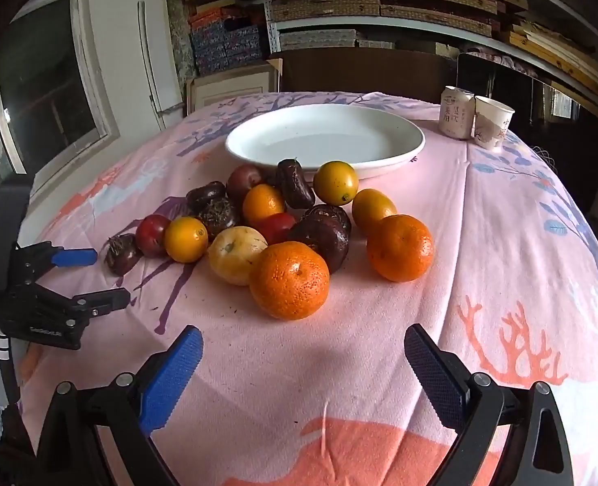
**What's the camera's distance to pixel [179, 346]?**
0.087 m.

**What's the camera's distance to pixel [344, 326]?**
0.143 m.

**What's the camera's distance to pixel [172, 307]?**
0.166 m.

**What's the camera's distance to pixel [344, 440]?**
0.093 m.

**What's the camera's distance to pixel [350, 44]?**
0.937 m.

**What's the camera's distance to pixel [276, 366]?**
0.128 m.

